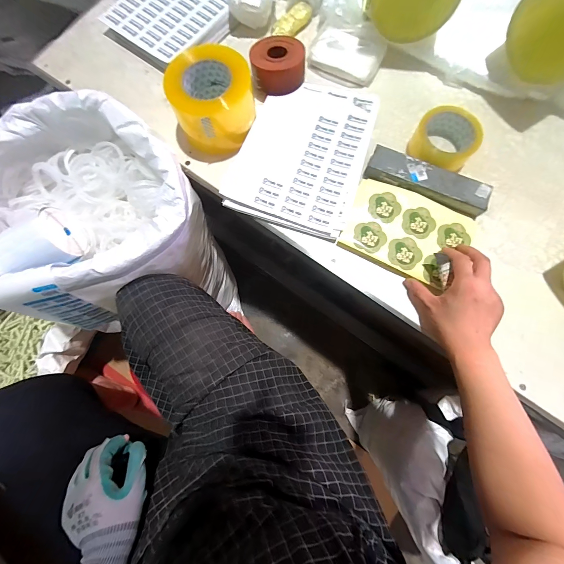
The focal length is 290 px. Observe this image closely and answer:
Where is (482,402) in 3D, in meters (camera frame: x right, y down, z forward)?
(0.244, 0.147, 0.349)

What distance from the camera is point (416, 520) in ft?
1.733

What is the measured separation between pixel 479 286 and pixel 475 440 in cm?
19.4

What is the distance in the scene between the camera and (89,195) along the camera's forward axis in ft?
1.771

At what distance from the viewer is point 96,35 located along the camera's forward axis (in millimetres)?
593

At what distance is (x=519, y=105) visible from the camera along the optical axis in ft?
1.755

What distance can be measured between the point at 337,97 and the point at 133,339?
569 mm

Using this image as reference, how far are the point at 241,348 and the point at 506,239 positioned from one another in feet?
1.568

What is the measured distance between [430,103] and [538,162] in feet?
0.718

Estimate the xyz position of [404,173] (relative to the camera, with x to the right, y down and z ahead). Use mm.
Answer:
(205, -182, 480)

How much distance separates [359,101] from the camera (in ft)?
1.738

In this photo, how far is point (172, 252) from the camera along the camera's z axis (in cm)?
50.4

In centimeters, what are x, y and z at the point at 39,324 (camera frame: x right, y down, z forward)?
(-75.8, 13.4, 89.7)

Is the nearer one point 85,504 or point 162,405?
point 85,504

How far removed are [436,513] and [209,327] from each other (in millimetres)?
555

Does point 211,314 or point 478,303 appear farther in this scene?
point 211,314

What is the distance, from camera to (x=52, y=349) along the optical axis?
2.294 ft

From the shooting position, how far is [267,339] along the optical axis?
2.972 ft

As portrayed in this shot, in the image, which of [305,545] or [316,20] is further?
[316,20]

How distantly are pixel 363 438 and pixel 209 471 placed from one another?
22.73 inches

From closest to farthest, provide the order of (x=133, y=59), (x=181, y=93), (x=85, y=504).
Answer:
(x=85, y=504), (x=181, y=93), (x=133, y=59)

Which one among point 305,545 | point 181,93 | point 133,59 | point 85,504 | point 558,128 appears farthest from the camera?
point 133,59

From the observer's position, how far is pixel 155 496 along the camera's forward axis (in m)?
0.430
